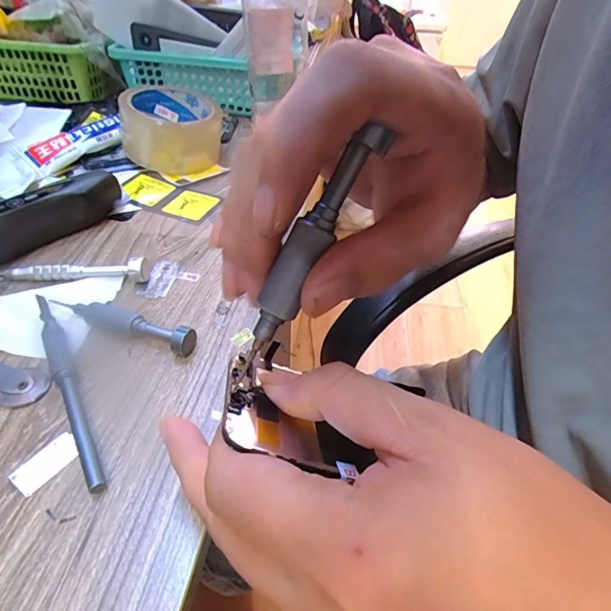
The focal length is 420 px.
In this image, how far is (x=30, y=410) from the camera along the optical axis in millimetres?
233

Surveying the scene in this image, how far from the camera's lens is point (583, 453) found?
229mm

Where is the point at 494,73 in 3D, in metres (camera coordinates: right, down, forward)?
(0.142, -0.175, 0.317)

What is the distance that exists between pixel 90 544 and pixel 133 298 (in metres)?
0.161

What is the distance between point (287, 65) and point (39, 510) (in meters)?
0.481

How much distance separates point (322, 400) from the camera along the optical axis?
146 mm

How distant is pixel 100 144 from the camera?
0.438m

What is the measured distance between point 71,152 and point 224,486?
426 mm

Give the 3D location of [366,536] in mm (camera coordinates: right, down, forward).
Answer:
(15, 55, 100)

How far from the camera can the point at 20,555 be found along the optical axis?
18.4 centimetres

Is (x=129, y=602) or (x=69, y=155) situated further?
(x=69, y=155)

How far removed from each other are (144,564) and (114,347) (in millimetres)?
129

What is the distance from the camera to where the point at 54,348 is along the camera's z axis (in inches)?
10.07

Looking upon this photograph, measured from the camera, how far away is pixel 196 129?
1.617ft

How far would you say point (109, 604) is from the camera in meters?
0.173

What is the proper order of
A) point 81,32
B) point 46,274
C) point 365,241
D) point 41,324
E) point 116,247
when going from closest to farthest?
point 365,241
point 41,324
point 46,274
point 116,247
point 81,32

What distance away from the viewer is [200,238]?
35.6 cm

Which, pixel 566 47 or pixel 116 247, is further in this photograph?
pixel 116 247

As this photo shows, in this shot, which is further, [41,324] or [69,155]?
[69,155]

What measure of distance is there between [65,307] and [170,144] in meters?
0.264

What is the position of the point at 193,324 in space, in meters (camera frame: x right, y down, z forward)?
(-0.076, 0.013, 0.286)

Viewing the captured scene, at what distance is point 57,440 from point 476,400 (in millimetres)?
297

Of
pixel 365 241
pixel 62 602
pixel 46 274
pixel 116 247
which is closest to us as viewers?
pixel 365 241
